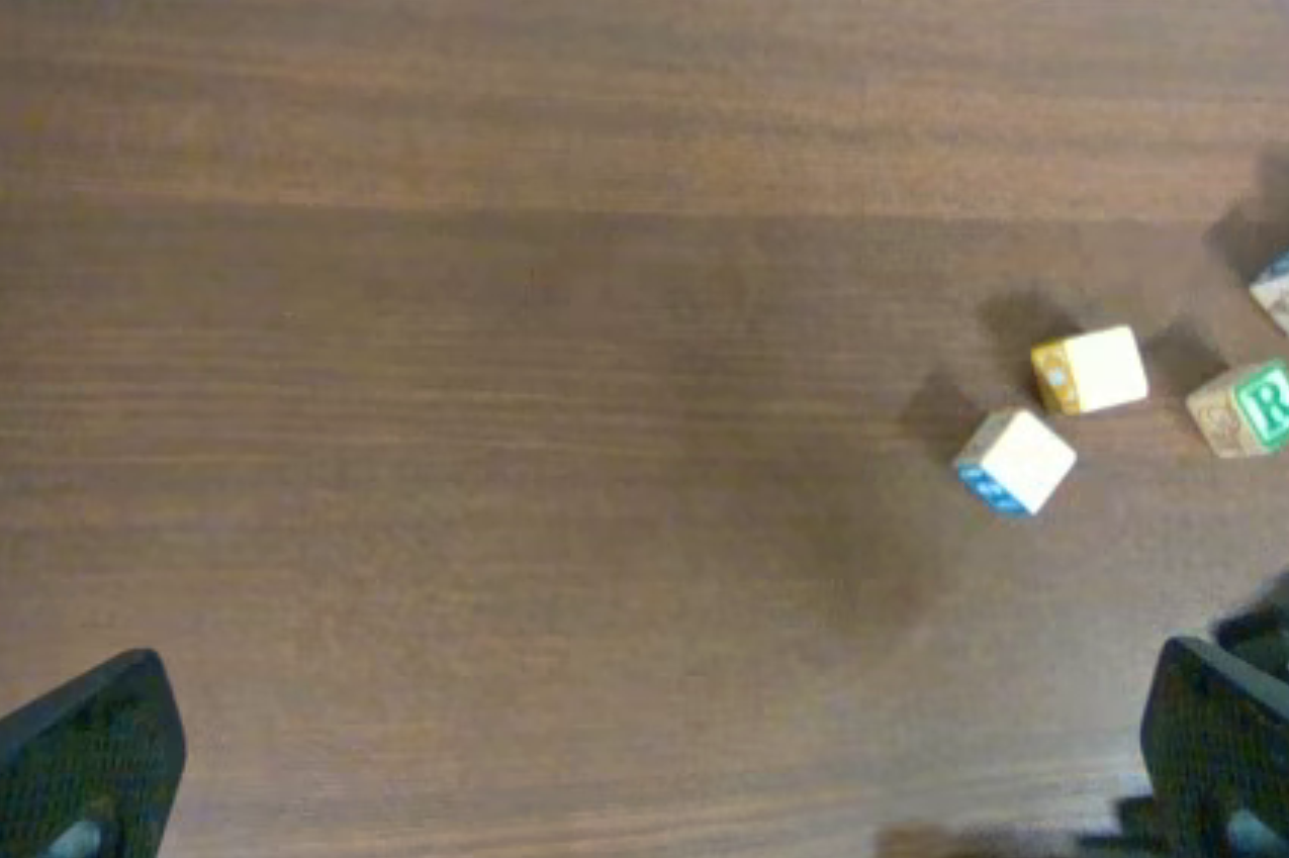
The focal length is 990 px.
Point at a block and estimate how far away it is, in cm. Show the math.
Position in the image: (1014, 459)
Edge pixels: (978, 433), (1052, 492)
Apparent size = √((1052 - 978)² + (492 - 433)²) = 95 px
Actual size ≈ 3.7 cm
Distance = focal length × actual size / apparent size = 990 × 3.7 / 95 = 38.6 cm
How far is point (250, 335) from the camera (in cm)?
40.0
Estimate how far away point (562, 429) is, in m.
0.41
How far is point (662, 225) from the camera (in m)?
0.43
